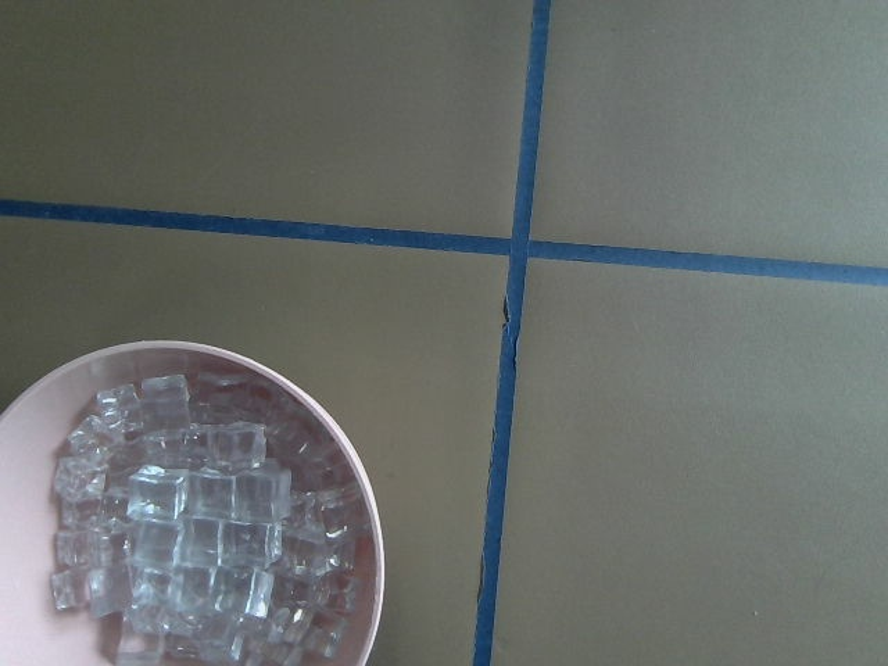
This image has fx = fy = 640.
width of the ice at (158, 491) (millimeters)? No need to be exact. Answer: 29
